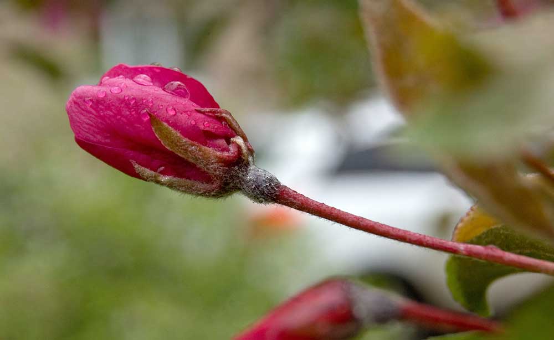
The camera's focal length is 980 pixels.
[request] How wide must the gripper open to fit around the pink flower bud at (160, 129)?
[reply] 9 millimetres
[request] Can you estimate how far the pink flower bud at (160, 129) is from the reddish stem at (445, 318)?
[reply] 34 millimetres
